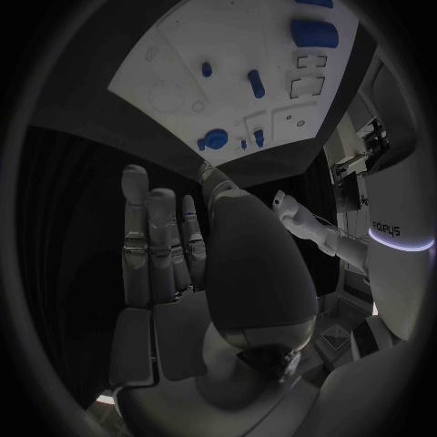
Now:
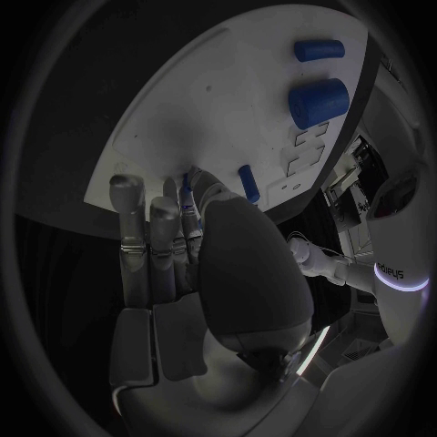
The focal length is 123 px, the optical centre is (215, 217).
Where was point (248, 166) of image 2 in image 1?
[256, 71]
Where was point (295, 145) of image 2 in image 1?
[297, 66]
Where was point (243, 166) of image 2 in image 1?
[252, 70]
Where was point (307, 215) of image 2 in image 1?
[309, 184]
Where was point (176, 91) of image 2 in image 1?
out of view
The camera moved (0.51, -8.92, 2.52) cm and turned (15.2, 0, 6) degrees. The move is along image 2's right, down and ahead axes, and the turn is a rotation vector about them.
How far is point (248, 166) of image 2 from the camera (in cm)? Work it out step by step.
In image 1: (256, 71)
Lens distortion: too large to triangulate
Depth by eye ≈ 14.4 cm
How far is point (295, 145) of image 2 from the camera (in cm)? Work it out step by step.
In image 1: (297, 66)
Lens distortion: too large to triangulate
Depth by eye ≈ 13.0 cm
